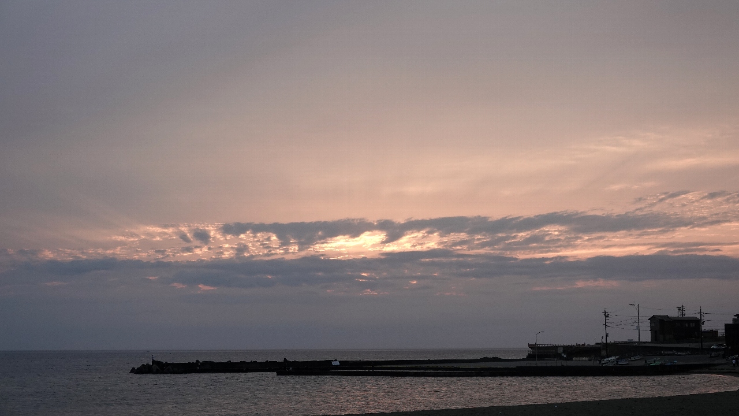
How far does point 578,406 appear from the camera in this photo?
4156 cm

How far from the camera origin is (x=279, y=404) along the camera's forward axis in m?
59.5

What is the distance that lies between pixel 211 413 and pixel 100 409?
1556 centimetres

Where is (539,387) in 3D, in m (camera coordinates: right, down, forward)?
(19.01, 20.11, 69.88)

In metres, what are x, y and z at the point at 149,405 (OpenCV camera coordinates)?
(-22.13, 19.92, 62.97)

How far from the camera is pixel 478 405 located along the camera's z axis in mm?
52000

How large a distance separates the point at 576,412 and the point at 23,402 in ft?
208

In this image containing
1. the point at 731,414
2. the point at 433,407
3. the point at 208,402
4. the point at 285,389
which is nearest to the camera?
the point at 731,414

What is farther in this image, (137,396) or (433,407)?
(137,396)

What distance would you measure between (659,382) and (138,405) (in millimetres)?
57354

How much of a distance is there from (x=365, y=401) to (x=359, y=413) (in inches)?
470

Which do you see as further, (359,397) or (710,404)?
(359,397)

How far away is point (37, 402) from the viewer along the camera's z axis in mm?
71438

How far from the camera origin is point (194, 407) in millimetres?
59688

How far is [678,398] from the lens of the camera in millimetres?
43031

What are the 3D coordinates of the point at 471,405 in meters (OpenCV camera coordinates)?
(8.56, 16.46, 52.19)

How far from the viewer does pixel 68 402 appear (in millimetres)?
70188

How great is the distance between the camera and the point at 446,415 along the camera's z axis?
125 feet

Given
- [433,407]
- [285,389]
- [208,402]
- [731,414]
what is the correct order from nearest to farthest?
[731,414], [433,407], [208,402], [285,389]

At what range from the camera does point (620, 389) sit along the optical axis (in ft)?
209

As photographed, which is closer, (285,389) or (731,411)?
(731,411)

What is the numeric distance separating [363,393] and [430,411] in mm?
28133

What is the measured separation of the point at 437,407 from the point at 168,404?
28.9 metres
